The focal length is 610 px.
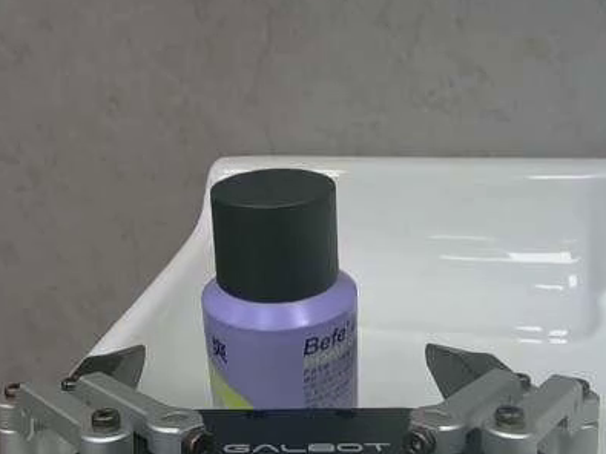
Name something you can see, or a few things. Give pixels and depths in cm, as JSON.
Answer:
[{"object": "small purple bottle", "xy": [279, 318], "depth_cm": 15.1}]

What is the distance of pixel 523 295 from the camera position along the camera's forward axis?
302 mm

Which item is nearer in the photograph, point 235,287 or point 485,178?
point 235,287

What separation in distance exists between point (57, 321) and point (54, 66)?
193 millimetres

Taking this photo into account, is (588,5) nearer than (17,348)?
Yes

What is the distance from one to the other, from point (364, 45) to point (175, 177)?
14.2cm

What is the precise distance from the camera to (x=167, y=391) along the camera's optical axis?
241 millimetres

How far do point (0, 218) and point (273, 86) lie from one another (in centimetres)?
22.7

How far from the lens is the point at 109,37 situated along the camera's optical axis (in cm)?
35.3

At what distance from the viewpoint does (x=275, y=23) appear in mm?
333

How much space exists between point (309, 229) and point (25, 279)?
14.11 inches

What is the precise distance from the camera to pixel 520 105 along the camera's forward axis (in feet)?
1.073

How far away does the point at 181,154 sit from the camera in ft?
1.225

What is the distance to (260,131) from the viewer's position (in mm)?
358

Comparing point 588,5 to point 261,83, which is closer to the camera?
point 588,5

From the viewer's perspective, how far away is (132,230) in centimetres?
40.2

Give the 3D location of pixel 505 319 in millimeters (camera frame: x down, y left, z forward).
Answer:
(44, -96, 296)

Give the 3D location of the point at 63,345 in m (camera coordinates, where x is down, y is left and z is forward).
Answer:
(0.092, 0.186, 0.455)
